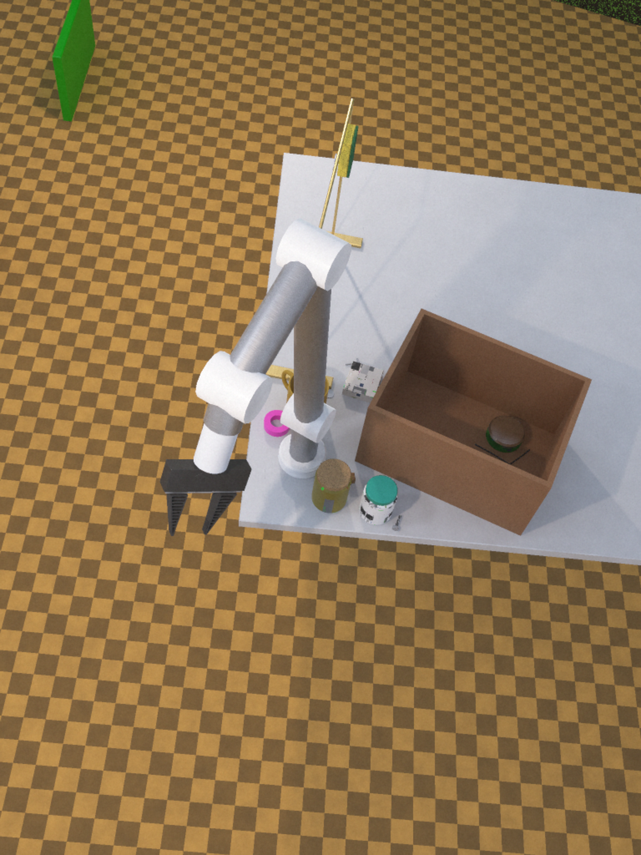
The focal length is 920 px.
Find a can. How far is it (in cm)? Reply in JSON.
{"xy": [505, 433], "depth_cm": 209.5}
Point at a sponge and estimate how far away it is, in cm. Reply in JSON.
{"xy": [347, 151], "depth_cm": 200.2}
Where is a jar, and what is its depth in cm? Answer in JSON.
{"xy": [378, 499], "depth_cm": 189.9}
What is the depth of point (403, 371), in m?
2.121
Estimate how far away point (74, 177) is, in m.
3.573
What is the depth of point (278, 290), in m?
1.378
